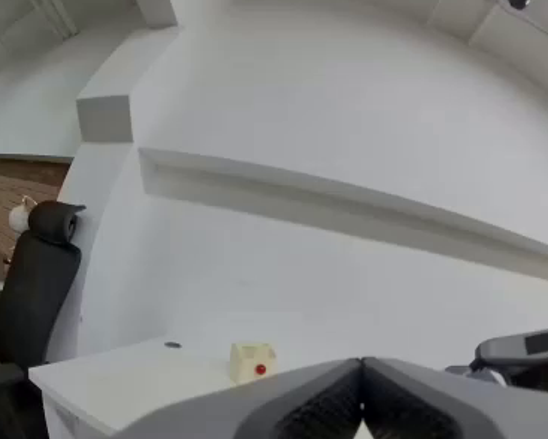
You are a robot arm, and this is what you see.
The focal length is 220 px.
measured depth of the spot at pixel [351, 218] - 935 millimetres
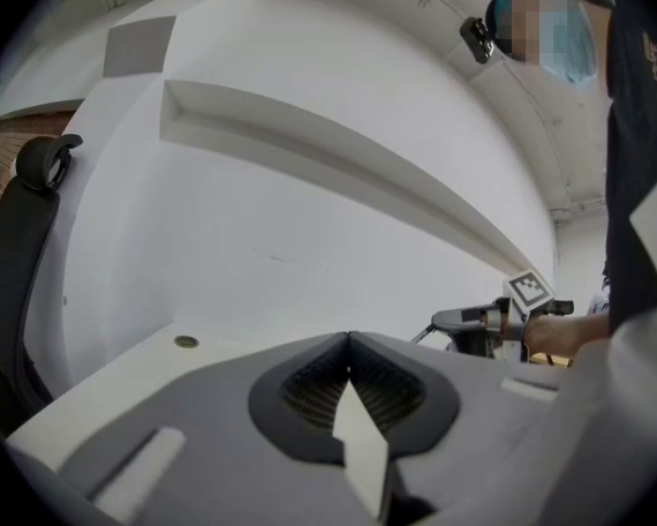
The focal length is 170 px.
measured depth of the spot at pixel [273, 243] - 559 millimetres
